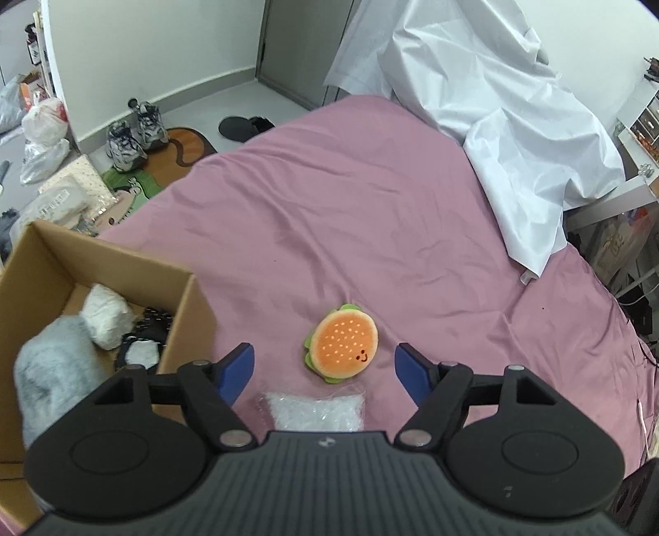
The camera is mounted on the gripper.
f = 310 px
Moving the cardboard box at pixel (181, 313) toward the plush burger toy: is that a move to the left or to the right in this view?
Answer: Right
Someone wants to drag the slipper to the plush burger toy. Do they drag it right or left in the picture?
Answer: Right
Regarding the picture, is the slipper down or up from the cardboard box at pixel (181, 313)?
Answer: Up
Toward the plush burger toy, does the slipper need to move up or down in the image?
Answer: Down
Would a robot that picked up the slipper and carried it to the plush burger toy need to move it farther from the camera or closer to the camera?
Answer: Closer
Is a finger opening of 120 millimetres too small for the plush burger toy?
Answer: No
